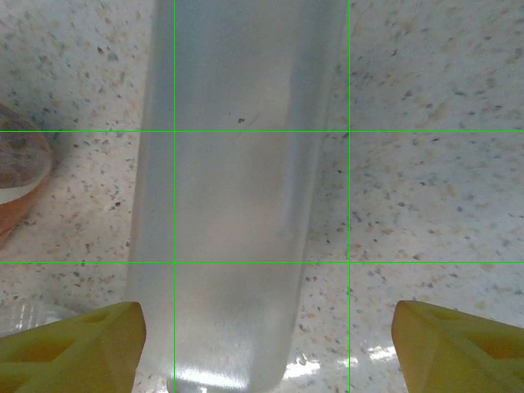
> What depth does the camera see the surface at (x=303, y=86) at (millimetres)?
134 mm
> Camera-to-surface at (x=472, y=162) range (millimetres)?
132 mm
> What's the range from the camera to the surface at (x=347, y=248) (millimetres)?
142 mm
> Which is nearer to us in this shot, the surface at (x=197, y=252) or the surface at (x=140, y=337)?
the surface at (x=140, y=337)
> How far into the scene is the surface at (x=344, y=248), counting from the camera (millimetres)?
142 mm
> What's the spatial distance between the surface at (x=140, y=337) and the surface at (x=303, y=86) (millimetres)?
110 mm
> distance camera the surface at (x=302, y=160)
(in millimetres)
138 mm
